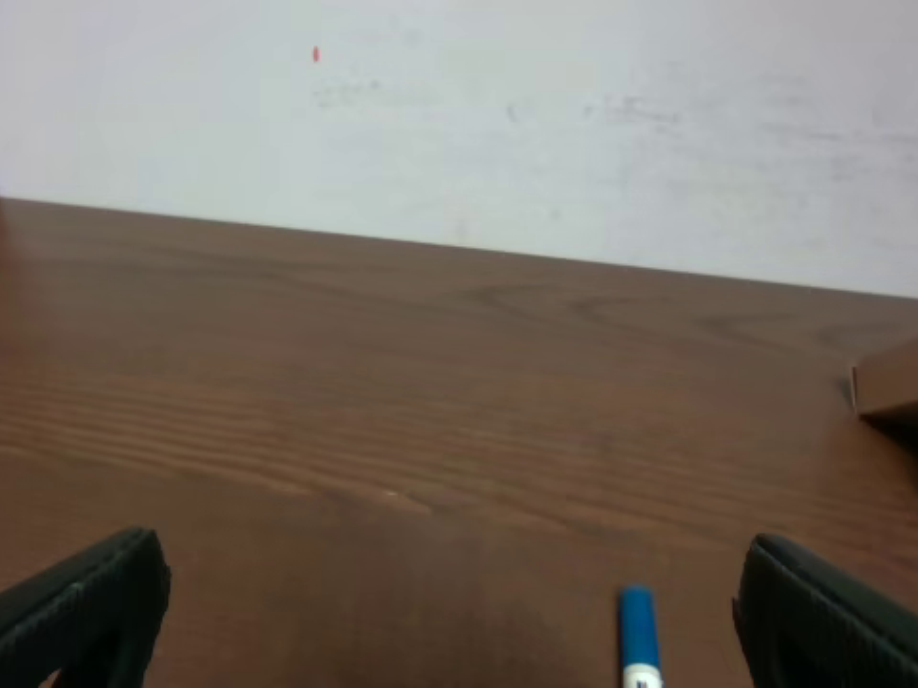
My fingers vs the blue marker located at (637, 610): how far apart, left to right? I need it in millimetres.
Right 84 mm.
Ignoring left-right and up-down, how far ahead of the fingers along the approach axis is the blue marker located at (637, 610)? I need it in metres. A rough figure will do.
0.12 m.
